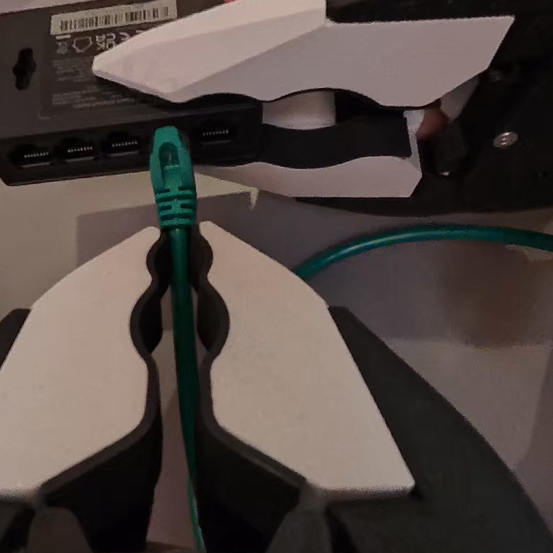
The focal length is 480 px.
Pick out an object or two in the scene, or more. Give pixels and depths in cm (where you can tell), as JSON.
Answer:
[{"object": "black switch", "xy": [48, 89], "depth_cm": 12.6}, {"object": "green ethernet cord", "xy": [183, 341]}]

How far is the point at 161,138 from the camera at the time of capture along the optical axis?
0.126m

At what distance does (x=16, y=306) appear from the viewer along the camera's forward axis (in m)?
0.206

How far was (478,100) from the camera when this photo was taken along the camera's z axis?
0.148m

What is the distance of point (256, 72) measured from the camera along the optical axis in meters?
0.120

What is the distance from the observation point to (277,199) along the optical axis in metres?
0.227

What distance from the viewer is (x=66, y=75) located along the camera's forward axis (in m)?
0.128

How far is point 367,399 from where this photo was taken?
0.080m

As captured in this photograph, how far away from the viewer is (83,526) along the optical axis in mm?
67

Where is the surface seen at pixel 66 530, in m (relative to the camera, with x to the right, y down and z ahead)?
(-0.026, 0.030, 0.054)
